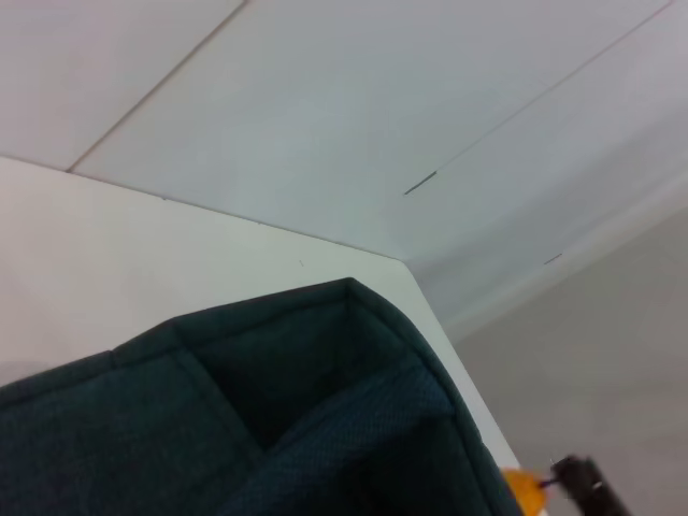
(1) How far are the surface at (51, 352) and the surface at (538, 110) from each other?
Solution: ~0.521 m
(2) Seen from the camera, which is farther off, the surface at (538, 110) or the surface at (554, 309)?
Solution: the surface at (554, 309)
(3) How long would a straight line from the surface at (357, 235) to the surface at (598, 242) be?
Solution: ~0.758 m
